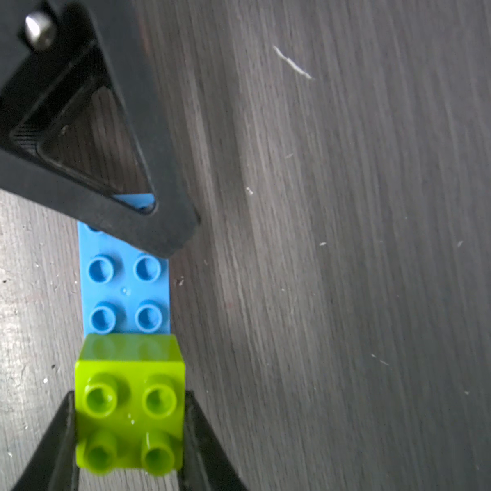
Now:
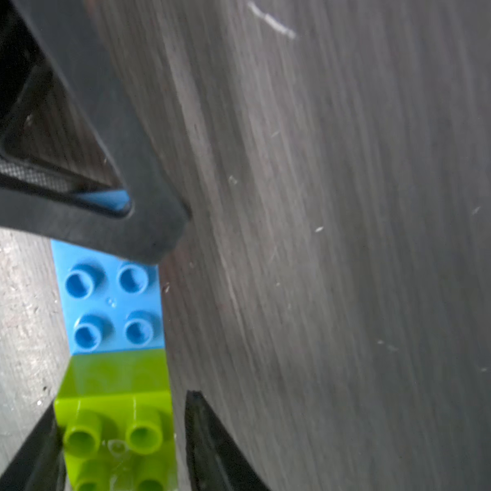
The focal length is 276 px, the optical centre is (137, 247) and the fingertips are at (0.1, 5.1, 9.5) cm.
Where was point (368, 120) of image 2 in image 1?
[369, 154]
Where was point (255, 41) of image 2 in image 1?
[277, 77]
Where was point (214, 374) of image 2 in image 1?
[217, 370]
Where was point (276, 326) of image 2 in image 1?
[279, 329]
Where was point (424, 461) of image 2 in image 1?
[411, 479]
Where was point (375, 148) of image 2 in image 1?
[375, 179]
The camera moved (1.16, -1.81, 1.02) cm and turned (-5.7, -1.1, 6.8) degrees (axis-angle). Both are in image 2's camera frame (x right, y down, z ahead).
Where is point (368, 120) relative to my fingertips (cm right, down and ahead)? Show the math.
Match in image 1: (369, 154)
Lens distortion: small
Corrected for the turn = (369, 154) rotated by (5.7, 1.1, -6.8) degrees = (374, 91)
Shift in y = 91 − 120 = -29 px
Pixels from centre = 91 − 247 = -156 px
Depth = (focal length × move down − pixels from centre × move ahead) ÷ shift = (276 × (-1.81) − (-156) × 1.02) ÷ (-29) = (-499.56 − (-159.12)) ÷ (-29) = -340.44 ÷ (-29) = 11.7 cm
Right of the camera ≈ 9.8 cm
Down from the camera ≈ -5.1 cm
Offset = (right, down, depth) − fingertips = (9.8, -5.1, 11.7) − (0.1, 5.1, 9.5) = (9.7, -10.2, 2.2) cm
Between the fingers? no
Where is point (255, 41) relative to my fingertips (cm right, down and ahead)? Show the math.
Match in image 1: (277, 77)
Lens distortion: small
Corrected for the turn = (277, 77) rotated by (5.7, 1.1, -6.8) degrees = (270, 17)
Shift in y = 17 − 41 = -24 px
Pixels from centre = 17 − 247 = -230 px
Depth = (focal length × move down − pixels from centre × move ahead) ÷ shift = (276 × (-1.81) − (-230) × 1.02) ÷ (-24) = (-499.56 − (-234.6)) ÷ (-24) = -264.96 ÷ (-24) = 11.0 cm
Right of the camera ≈ 4.7 cm
Down from the camera ≈ -7.7 cm
Offset = (right, down, depth) − fingertips = (4.7, -7.7, 11.0) − (0.1, 5.1, 9.5) = (4.6, -12.8, 1.5) cm
Between the fingers? no
